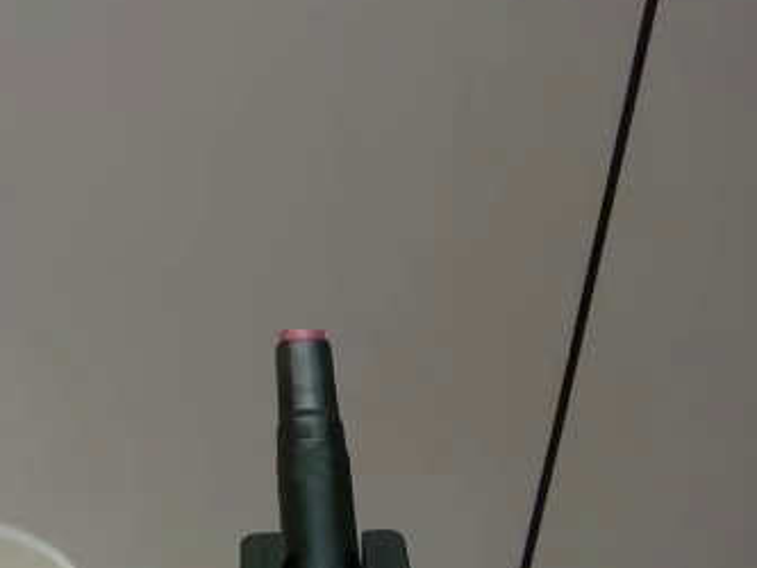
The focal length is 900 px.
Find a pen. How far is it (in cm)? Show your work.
Pixel: (312, 475)
Edges: (285, 538), (355, 533)
Size in the image = √((355 - 285)² + (538 - 533)²) = 70 px
Real size ≈ 1.2 cm
Depth = focal length · real size / size in the image = 900 · 1.2 / 70 = 15.4 cm
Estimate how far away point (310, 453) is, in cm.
15.9
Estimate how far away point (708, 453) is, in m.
0.35
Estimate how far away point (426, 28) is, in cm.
32.5
